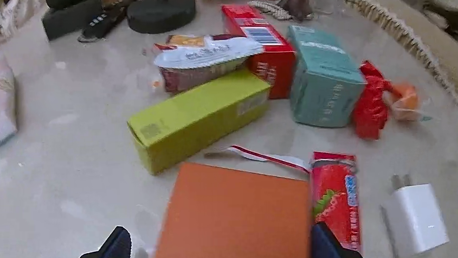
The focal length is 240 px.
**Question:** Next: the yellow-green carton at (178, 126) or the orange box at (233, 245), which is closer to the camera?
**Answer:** orange box

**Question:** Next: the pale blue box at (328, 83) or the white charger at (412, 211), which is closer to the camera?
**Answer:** white charger

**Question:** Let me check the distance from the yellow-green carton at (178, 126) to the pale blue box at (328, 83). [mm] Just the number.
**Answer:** 104

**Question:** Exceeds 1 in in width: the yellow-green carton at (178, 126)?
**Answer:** Yes.

